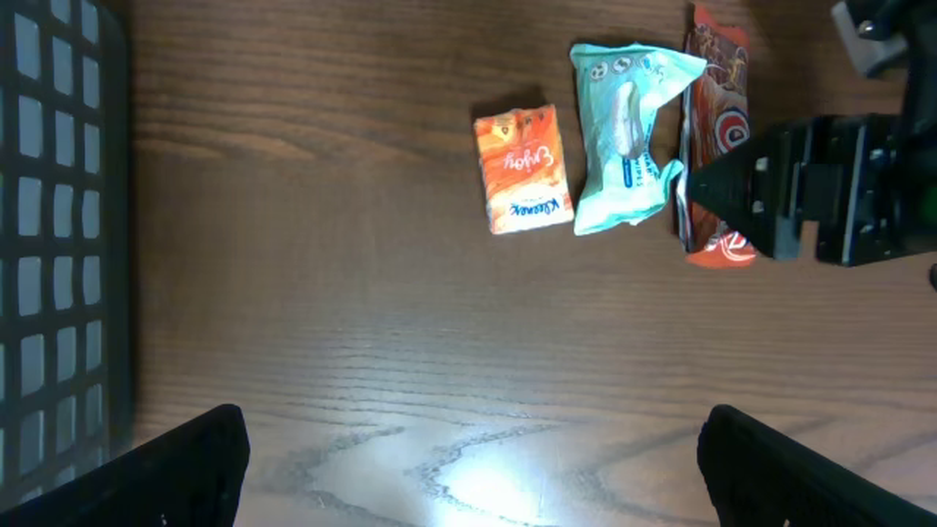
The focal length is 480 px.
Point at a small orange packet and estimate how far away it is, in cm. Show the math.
Location: (516, 133)
Endpoints: (513, 110), (533, 227)
Apparent size = sqrt((533 - 513)**2 + (227 - 110)**2) = 119 px
Actual size ~ 7.5 cm
Depth = focal length * actual size / apparent size = 480 * 7.5 / 119 = 30.3 cm
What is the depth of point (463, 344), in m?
0.33
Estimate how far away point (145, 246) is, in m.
0.31
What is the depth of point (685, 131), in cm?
31.7
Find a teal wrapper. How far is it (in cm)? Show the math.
Location: (636, 75)
Endpoints: (638, 44), (638, 221)
Apparent size = 221 - 44 = 177 px
Actual size ~ 10.8 cm
Depth = focal length * actual size / apparent size = 480 * 10.8 / 177 = 29.3 cm
